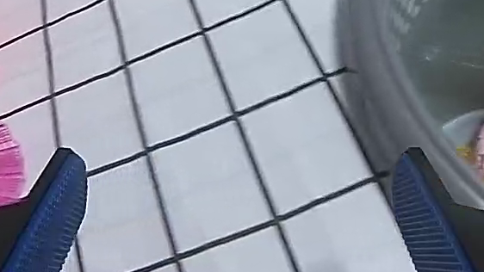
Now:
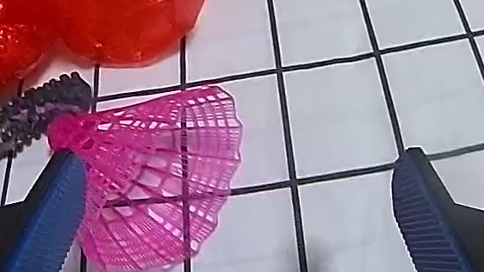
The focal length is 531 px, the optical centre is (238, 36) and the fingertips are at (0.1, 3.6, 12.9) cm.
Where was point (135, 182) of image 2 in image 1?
out of view
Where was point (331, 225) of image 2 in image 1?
[95, 211]
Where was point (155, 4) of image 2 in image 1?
out of view
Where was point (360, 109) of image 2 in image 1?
[112, 114]
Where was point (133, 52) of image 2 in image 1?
out of view
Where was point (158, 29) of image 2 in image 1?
out of view
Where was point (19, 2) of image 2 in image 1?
out of view
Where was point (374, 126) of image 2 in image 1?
[122, 125]
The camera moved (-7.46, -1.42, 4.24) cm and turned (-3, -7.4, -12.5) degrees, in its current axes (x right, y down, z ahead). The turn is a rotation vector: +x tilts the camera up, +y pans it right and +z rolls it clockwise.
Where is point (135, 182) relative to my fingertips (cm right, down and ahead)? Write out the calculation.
Same point in image 1: out of view, so can't triangulate
Depth ≈ 18.8 cm
Right of the camera ≈ -3.8 cm
Down from the camera ≈ 5.4 cm
Offset = (right, down, depth) - fingertips = (-3.8, 5.4, 18.8) - (0.1, 3.6, 12.9) = (-3.9, 1.8, 5.9) cm
If I closed now, would that point be between the fingertips? no
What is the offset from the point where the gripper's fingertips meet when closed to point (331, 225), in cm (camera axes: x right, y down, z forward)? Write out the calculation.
Same point in image 1: (95, 211)
Lens distortion: too large to triangulate
Depth ≈ 16.5 cm
Right of the camera ≈ 3.1 cm
Down from the camera ≈ 6.2 cm
Offset = (right, down, depth) - fingertips = (3.1, 6.2, 16.5) - (0.1, 3.6, 12.9) = (3.0, 2.6, 3.6) cm
If I closed now, would that point be between the fingertips? no
